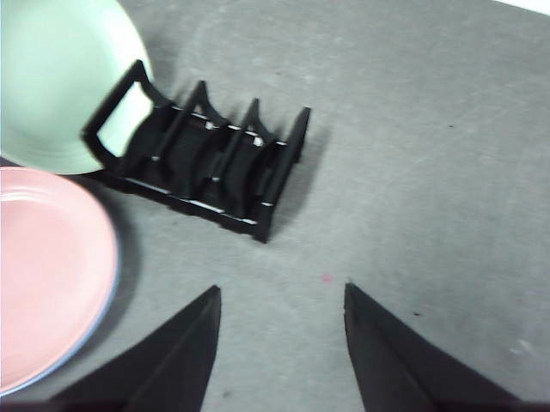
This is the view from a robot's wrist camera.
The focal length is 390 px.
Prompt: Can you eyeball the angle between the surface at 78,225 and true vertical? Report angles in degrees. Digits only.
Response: 52

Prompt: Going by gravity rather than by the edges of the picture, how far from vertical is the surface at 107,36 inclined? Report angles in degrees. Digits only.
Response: 45

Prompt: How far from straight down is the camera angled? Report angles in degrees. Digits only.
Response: 28

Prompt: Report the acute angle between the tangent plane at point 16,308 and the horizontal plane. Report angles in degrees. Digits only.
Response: 6

